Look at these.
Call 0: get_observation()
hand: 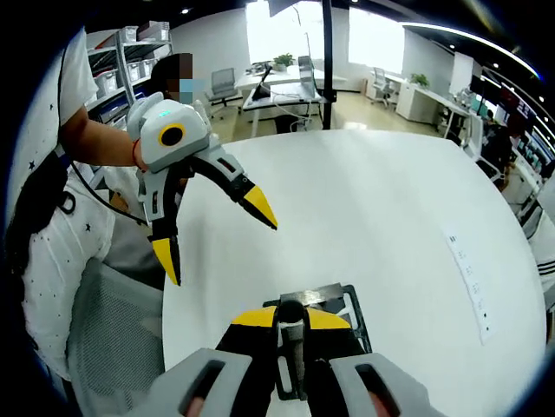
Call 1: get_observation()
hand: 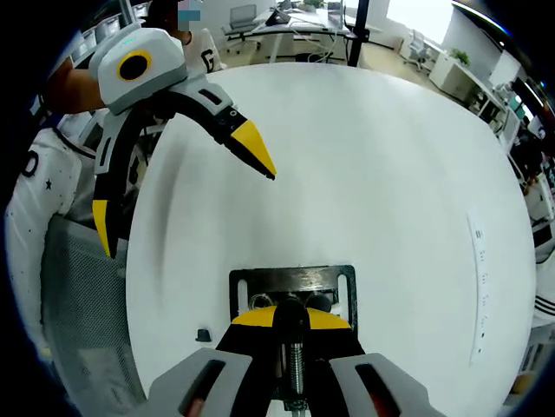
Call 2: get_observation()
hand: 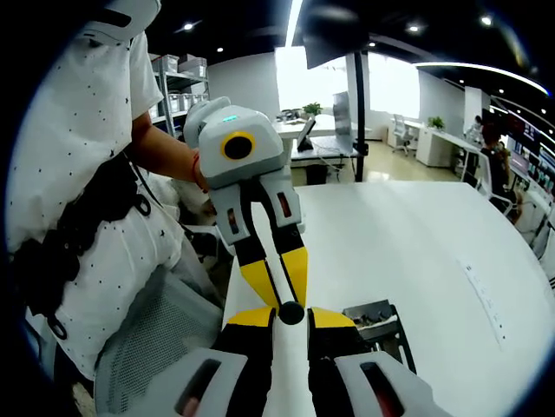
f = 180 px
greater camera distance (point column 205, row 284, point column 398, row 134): Point column 398, row 134.
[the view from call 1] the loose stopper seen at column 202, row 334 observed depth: 0.17 meters.
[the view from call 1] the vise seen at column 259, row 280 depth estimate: 0.15 meters.
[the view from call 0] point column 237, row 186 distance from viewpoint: 0.19 meters.
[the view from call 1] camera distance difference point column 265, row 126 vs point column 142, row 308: 0.09 meters.
